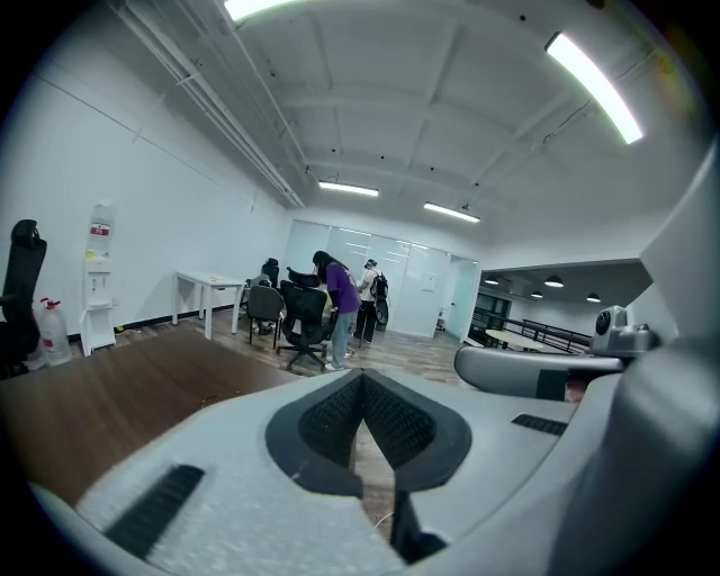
the spot at pixel [297, 248]/the spot at pixel [495, 308] farther from lens: the spot at pixel [495, 308]
farther item, the spot at pixel [388, 132] vs the spot at pixel [311, 189]: the spot at pixel [311, 189]
the spot at pixel [388, 132] → the spot at pixel [362, 164] length: 2.8 ft
depth at the spot at pixel [362, 164]: 9.7 ft
the spot at pixel [282, 169] depth from viewpoint: 9.9 ft
